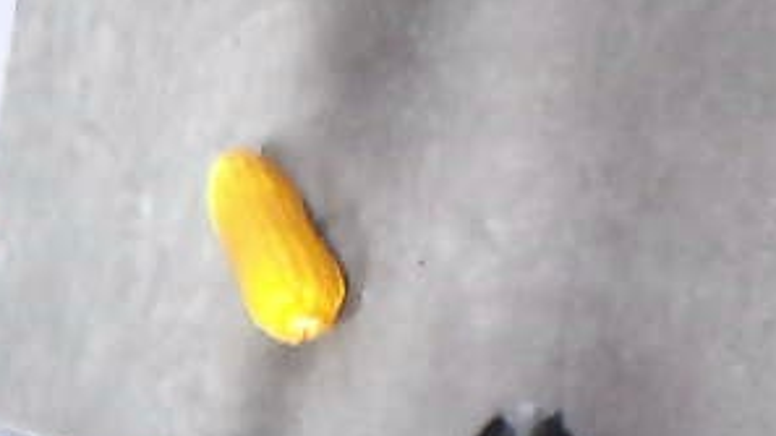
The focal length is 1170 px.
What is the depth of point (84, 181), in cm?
79.4
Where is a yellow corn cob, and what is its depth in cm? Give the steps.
Position in the image: (288, 272)
Opposite edges: (230, 264), (312, 223)
Apparent size = √((312 − 230)² + (264 − 223)²) = 92 px
True size ≈ 4.5 cm
Depth = focal length × true size ÷ apparent size = 1170 × 4.5 ÷ 92 = 57.2 cm
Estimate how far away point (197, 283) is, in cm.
67.9
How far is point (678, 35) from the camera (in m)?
0.468
